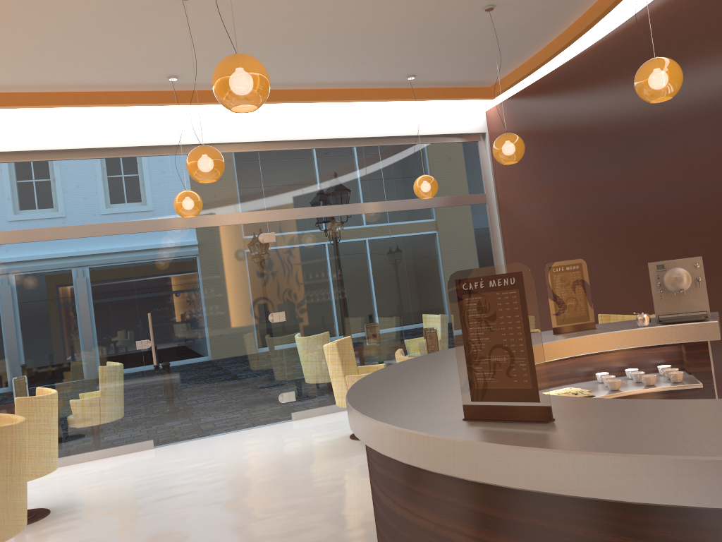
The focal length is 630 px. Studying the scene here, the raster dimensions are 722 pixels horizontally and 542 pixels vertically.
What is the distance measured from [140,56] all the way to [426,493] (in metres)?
5.55

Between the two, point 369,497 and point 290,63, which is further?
point 290,63

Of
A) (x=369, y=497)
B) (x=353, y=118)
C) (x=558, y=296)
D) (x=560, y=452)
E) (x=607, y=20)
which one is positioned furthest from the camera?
(x=353, y=118)

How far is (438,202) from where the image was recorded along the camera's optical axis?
8.66 metres

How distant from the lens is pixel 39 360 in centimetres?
687

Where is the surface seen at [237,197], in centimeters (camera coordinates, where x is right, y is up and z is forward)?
(-152, 91, 774)

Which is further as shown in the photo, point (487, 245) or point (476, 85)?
point (487, 245)

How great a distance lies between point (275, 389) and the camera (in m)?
7.72

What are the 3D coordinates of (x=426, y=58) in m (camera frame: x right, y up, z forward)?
(0.74, 2.40, 7.08)

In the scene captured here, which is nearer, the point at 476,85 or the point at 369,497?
the point at 369,497

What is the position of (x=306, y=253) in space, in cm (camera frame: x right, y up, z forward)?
(-70, 22, 798)

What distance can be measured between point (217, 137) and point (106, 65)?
5.63ft

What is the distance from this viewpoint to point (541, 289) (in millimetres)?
8147

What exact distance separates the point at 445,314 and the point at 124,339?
4132 mm

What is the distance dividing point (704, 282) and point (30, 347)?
6.53 meters

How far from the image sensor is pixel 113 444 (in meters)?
7.06

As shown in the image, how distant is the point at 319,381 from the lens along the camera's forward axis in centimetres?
792

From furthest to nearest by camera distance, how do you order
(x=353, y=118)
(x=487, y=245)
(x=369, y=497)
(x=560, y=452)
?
(x=487, y=245)
(x=353, y=118)
(x=369, y=497)
(x=560, y=452)

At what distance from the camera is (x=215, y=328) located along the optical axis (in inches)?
297

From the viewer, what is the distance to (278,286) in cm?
783

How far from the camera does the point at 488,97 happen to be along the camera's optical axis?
27.7ft

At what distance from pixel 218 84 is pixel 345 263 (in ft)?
16.8

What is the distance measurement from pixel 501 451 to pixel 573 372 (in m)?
2.27
